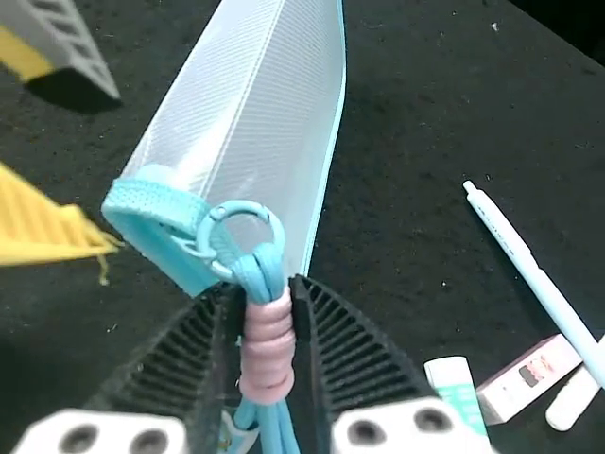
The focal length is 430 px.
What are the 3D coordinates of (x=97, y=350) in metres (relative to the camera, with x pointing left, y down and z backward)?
(0.099, 0.063, -0.214)

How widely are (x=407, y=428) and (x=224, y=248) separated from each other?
81 millimetres

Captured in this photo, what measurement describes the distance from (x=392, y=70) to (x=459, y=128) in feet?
0.227

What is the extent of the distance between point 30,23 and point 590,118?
0.371m

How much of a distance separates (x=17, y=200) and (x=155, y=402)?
0.048 m

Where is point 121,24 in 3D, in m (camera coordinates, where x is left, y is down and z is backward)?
(0.130, -0.146, -0.317)

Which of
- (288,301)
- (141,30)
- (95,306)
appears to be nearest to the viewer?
(288,301)

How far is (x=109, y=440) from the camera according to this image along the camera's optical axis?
0.072 m

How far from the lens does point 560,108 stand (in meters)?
0.332

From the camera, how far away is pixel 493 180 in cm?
29.0

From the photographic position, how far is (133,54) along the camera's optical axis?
0.306 m

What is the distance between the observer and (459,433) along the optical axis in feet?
0.254

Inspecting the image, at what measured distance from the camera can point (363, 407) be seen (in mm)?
84

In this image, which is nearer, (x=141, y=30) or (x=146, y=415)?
(x=146, y=415)

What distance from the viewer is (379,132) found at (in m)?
0.302

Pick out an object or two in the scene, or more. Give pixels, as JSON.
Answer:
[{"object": "translucent pale-blue pouch", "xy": [256, 105]}]

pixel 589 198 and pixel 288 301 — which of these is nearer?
pixel 288 301

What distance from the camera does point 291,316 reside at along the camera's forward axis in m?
0.129
